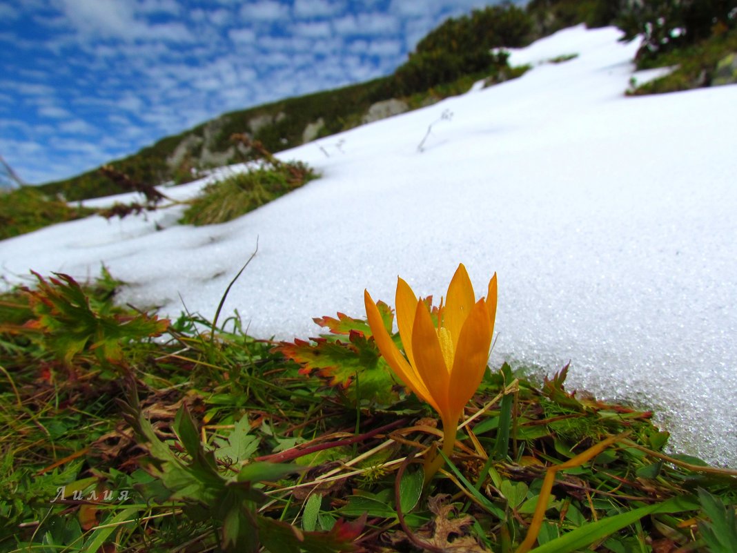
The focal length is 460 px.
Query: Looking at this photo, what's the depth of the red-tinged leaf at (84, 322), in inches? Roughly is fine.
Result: 11
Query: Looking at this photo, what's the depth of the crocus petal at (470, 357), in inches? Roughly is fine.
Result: 7
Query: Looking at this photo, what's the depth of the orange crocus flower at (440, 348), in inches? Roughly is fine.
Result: 7
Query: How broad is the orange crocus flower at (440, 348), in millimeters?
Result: 44
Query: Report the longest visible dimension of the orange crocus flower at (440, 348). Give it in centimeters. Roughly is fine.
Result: 9
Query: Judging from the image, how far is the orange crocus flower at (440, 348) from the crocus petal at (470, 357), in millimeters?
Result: 12
